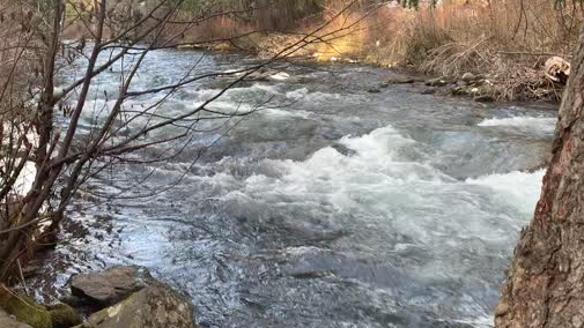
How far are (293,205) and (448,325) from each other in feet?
7.83

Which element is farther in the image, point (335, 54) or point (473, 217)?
point (335, 54)

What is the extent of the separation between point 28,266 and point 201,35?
10.8 metres

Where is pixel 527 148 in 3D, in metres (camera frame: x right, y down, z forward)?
(2.88, -0.19, 7.65)

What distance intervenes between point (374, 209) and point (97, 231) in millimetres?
2576

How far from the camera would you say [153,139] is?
8.28 metres

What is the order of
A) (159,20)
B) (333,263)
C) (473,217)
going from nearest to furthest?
(159,20)
(333,263)
(473,217)

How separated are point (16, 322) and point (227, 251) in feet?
7.65

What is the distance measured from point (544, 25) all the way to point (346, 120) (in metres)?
4.55

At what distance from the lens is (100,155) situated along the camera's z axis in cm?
335

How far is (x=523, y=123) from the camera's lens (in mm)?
9044

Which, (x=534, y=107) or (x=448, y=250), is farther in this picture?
(x=534, y=107)

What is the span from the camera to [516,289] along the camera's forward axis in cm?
185

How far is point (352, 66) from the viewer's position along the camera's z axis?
577 inches

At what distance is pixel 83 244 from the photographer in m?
4.98

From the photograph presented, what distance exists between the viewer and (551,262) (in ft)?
5.73

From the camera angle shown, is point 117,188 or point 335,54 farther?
point 335,54

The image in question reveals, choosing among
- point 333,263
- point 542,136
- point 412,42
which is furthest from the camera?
point 412,42

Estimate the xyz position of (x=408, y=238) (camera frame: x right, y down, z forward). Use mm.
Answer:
(1000, 641, 5311)

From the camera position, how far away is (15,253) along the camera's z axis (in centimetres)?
356

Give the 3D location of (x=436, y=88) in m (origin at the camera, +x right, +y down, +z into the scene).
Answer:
(2.71, -1.42, 11.75)

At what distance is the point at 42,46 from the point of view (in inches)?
138

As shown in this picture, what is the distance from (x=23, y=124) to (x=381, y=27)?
41.0 feet
